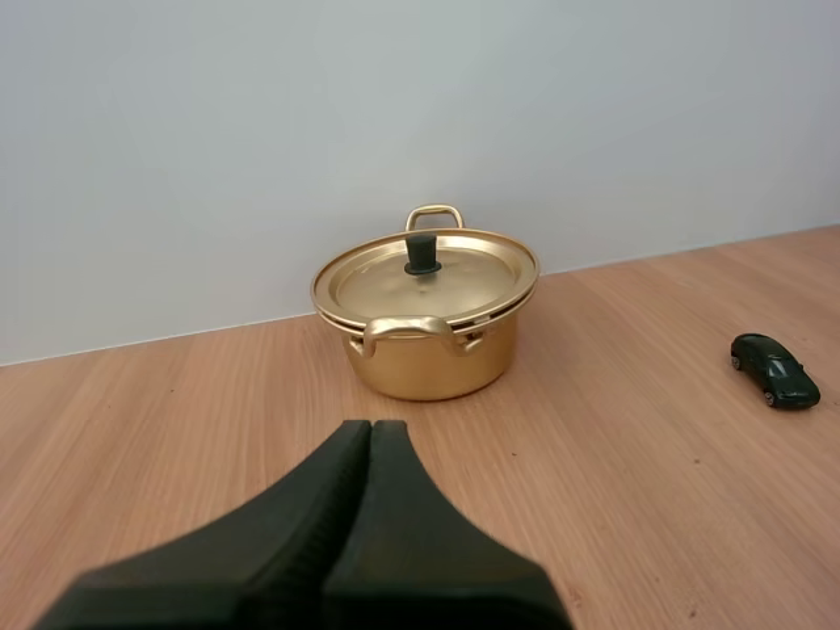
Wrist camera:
Which side of the car do I nudge, right or left, so it ends up closer to the middle of the image? Answer: Right.
In a largest-first ranking, would it be wrong to place the round gold metal pot seen at 429,334 ahead of the car? Answer: No.
If I tell someone standing where the camera is to look right of the car to find the lid, is that correct advice? Answer: No.
Is the round gold metal pot seen at 429,334 less likely than the car to fit entirely within the robot hand? Answer: Yes.
